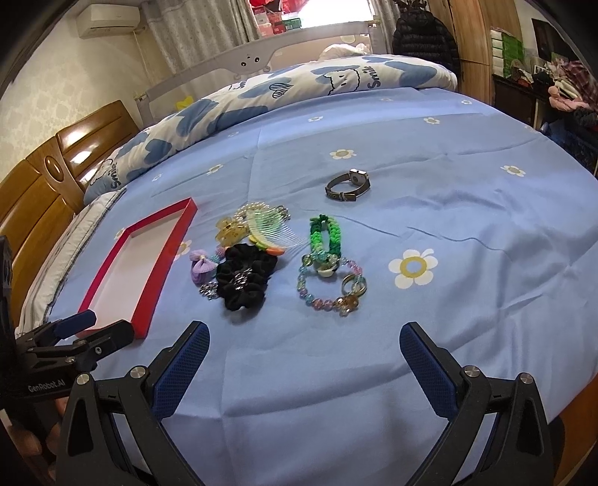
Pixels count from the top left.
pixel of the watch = 348,185
